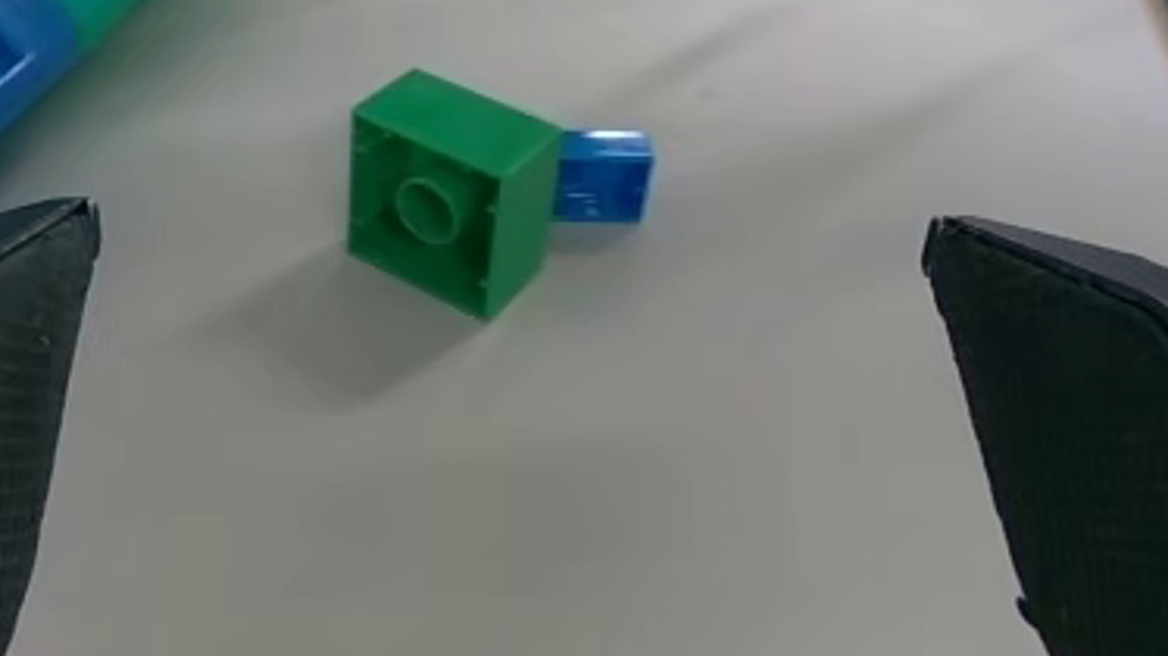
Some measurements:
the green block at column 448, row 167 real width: 3.8 centimeters.
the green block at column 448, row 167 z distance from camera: 21.3 centimeters.
